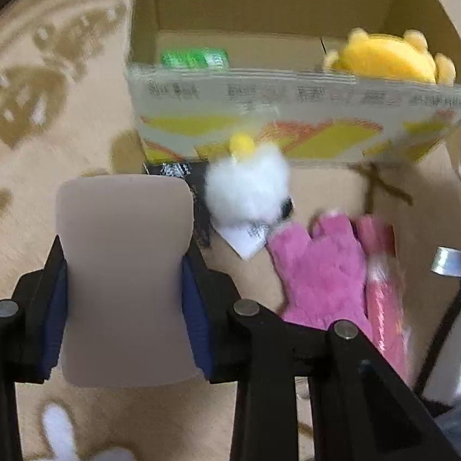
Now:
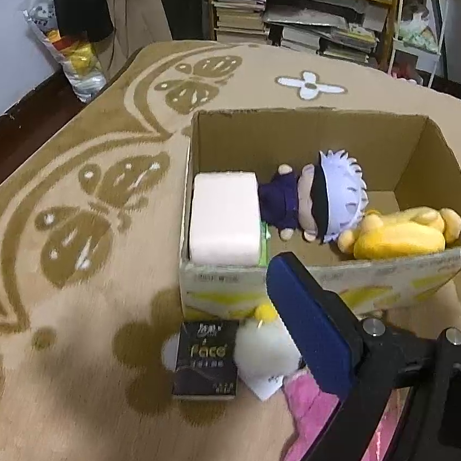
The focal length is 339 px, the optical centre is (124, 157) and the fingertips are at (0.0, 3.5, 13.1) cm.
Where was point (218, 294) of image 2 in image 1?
[178, 119]
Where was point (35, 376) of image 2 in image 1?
out of view
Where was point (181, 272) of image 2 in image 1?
[131, 92]
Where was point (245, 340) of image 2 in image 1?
[217, 178]
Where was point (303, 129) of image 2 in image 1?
out of view
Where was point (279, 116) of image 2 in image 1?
out of view
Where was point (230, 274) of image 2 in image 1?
[187, 82]
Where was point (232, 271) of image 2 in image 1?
[188, 78]
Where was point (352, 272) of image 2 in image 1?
[336, 89]
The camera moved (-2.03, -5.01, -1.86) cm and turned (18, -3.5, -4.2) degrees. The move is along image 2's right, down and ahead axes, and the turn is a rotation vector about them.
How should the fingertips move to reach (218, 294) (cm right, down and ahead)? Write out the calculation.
Match in image 1: (178, 119)
Lens distortion: too large to triangulate
Depth: about 20.6 cm
Right of the camera: about 6.2 cm
Down from the camera: about 9.1 cm
Offset = (right, down, depth) - fingertips = (6.2, 9.1, 20.6) - (0.0, 3.5, 13.1) = (6.2, 5.6, 7.5) cm
Between the fingers? no
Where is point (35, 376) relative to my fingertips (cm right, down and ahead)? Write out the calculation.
Match in image 1: out of view, so can't triangulate
Depth: about 23.0 cm
Right of the camera: about -7.4 cm
Down from the camera: about 18.0 cm
Offset = (right, down, depth) - fingertips = (-7.4, 18.0, 23.0) - (0.0, 3.5, 13.1) = (-7.4, 14.5, 9.9) cm
Between the fingers? no
